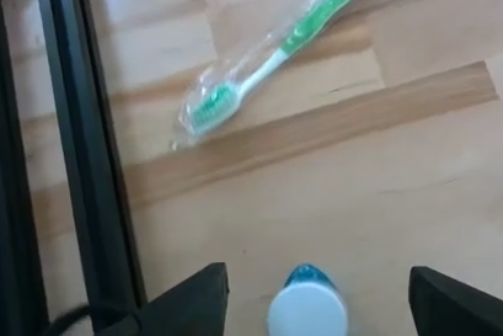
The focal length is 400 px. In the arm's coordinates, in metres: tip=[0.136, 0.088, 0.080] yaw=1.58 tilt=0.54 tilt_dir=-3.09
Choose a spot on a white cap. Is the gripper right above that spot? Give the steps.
White cap: pixel (308, 310)
Where the gripper would land: (319, 281)
Error right in the image ~ -0.003 m
Error up in the image ~ -0.008 m
Image right, in the arm's axes = (cos(yaw), sin(yaw)) = (cos(1.58), sin(1.58)) = (-0.009, 1.000)
Image up, in the arm's axes = (-sin(yaw), cos(yaw)) = (-1.000, -0.009)
Move = error right * image right + error up * image up = -0.003 * (-0.009, 1.000) + (-0.008) * (-1.000, -0.009) = (0.008, -0.003) m
Goal = tip + move = (0.136, 0.088) + (0.008, -0.003) = (0.144, 0.085) m
Length of the move = sqrt(0.008**2 + (-0.003)**2) = 0.009 m
Lined up (within 0.02 m)? 0.009 < 0.02, so yes
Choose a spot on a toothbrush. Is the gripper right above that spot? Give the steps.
Toothbrush: pixel (220, 105)
Where the gripper would land: (319, 281)
Error right in the image ~ -0.043 m
Error up in the image ~ 0.089 m
Image right, in the arm's axes = (cos(yaw), sin(yaw)) = (cos(1.58), sin(1.58)) = (-0.009, 1.000)
Image up, in the arm's axes = (-sin(yaw), cos(yaw)) = (-1.000, -0.009)
Move = error right * image right + error up * image up = -0.043 * (-0.009, 1.000) + 0.089 * (-1.000, -0.009) = (-0.089, -0.044) m
Goal = tip + move = (0.136, 0.088) + (-0.089, -0.044) = (0.047, 0.044) m
Length of the move = sqrt((-0.089)**2 + (-0.044)**2) = 0.099 m
Lined up (within 0.02 m)? 0.099 >= 0.02, so no
